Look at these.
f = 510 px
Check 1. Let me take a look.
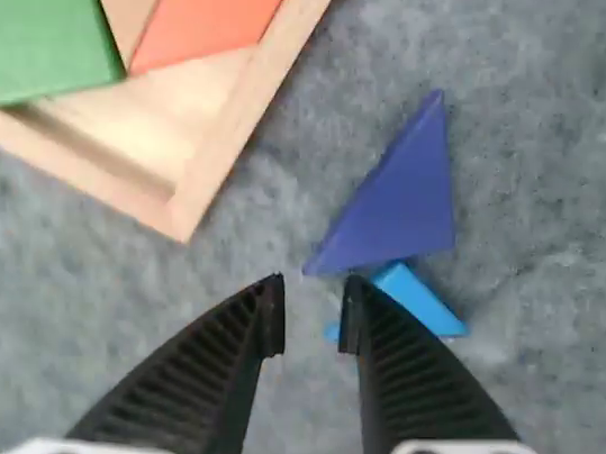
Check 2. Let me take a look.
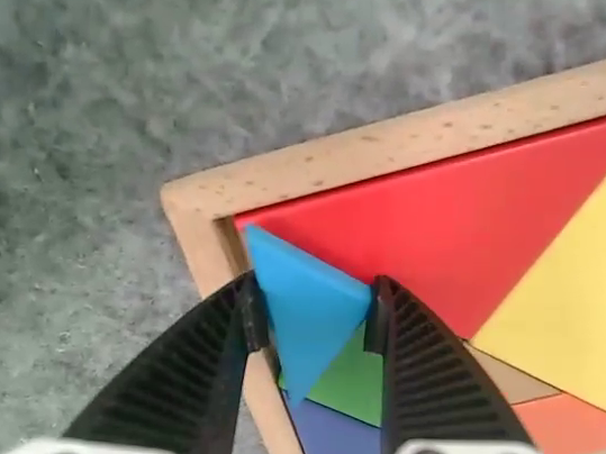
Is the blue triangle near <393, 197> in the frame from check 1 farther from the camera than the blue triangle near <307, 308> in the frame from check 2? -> yes
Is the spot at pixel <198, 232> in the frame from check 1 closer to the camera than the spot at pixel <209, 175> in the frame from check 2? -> no
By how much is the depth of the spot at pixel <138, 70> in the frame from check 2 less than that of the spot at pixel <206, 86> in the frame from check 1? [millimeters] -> 29 mm
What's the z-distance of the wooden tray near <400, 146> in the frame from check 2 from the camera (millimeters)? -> 112 mm
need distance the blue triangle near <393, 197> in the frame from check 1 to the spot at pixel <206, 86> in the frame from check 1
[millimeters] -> 61 mm
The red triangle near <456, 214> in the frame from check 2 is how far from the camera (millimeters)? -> 118 mm
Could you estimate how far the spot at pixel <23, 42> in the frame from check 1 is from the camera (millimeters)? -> 126 mm
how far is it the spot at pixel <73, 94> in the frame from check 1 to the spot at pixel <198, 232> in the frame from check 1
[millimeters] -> 52 mm
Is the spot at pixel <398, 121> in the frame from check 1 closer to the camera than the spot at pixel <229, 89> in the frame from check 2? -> no
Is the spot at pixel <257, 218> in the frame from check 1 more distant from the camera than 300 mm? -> no
